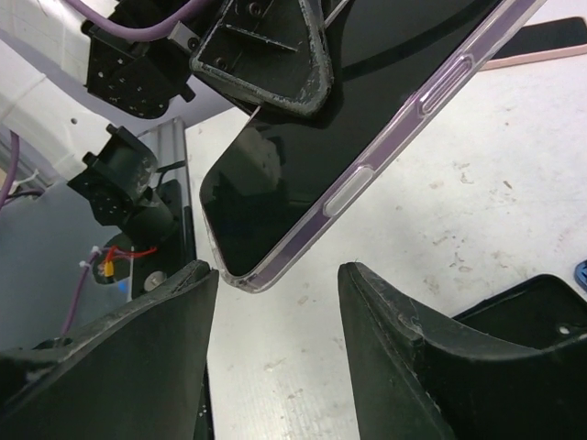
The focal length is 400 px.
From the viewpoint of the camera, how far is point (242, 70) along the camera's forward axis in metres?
0.17

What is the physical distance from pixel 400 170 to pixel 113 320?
425 mm

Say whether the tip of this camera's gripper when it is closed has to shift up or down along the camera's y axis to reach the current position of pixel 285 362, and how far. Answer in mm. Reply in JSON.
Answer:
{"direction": "down", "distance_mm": 111}

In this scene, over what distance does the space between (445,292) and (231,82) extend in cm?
27.3

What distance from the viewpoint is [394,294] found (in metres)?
0.11

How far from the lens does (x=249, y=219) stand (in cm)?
14.6

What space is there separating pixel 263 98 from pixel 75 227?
1.835 ft

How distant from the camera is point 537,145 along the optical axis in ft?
1.40

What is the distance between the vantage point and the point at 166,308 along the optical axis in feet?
0.31

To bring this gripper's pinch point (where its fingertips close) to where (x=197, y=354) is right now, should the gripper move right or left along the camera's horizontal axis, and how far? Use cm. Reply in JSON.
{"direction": "left", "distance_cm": 2.2}

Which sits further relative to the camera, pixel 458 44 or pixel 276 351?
pixel 276 351

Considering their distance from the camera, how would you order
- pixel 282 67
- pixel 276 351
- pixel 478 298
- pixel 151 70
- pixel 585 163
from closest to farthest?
pixel 282 67, pixel 151 70, pixel 478 298, pixel 276 351, pixel 585 163

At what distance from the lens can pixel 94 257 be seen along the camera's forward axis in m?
0.54

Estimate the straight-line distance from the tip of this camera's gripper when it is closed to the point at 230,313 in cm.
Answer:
28.3

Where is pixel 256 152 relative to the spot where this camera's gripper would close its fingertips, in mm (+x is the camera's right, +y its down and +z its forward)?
(-8, -45, 11)

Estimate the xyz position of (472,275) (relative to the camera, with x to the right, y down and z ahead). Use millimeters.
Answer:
(160, 50, 358)

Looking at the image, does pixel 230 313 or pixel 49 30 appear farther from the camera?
pixel 230 313

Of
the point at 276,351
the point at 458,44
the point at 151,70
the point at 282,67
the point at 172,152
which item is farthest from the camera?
the point at 172,152

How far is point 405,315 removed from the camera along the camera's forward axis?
0.296ft

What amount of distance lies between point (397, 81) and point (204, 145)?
1.838 ft

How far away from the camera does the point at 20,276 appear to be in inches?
22.66

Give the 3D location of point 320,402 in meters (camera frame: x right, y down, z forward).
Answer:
(0.022, 0.151, 0.327)

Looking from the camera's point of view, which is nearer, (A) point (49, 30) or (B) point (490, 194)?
(A) point (49, 30)

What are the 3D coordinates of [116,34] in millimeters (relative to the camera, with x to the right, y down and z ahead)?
(-117, -122, 256)

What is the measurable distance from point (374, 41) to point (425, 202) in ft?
1.04

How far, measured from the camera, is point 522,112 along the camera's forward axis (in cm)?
46.8

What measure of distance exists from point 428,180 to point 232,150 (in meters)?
0.32
